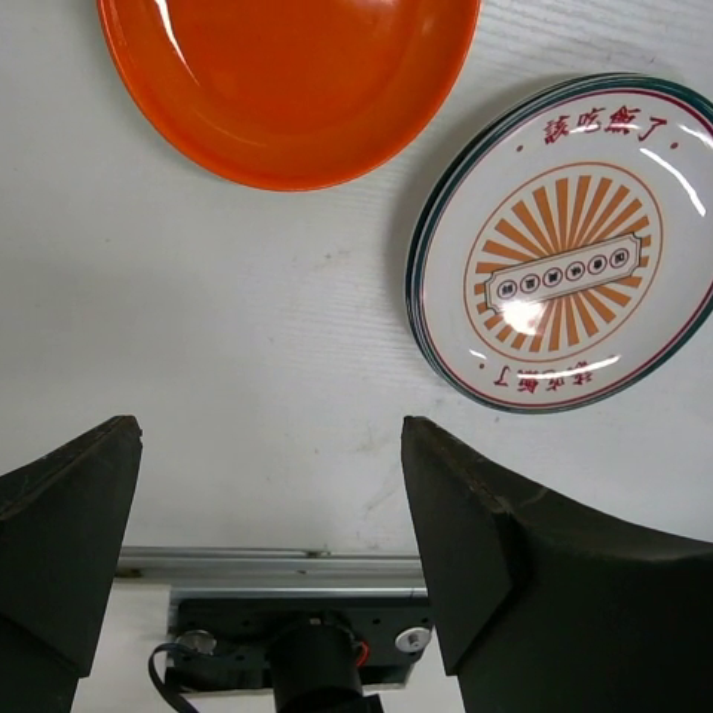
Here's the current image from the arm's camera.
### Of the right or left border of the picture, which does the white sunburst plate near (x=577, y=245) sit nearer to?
right

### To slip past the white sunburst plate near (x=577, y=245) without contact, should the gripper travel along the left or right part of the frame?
left

